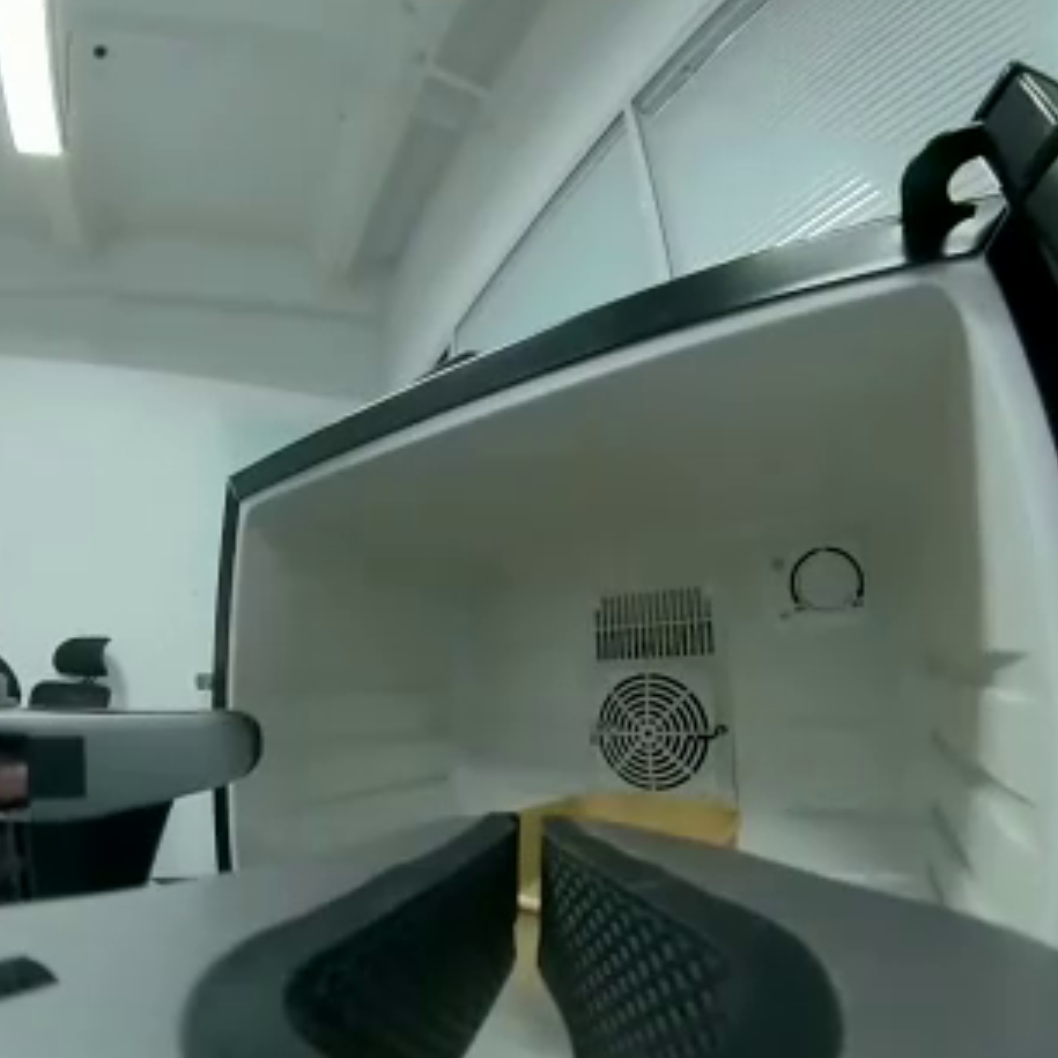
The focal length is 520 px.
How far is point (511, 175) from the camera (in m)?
1.51
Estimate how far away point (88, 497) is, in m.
1.86
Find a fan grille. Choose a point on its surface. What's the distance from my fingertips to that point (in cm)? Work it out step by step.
Where the fingertips would meet: at (499, 821), depth ≈ 10.7 cm
Fan grille: at (650, 726), depth ≈ 34.6 cm
Ahead = object depth - fingertip depth = 34.6 - 10.7 = 23.9 cm
Right of the fingertips ≈ 8.8 cm
Down from the fingertips ≈ 5.1 cm
Straight-line distance = √(ahead² + right² + down²) = √(23.9² + 8.8² + 5.1²) = 26.0 cm
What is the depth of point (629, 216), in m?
1.04
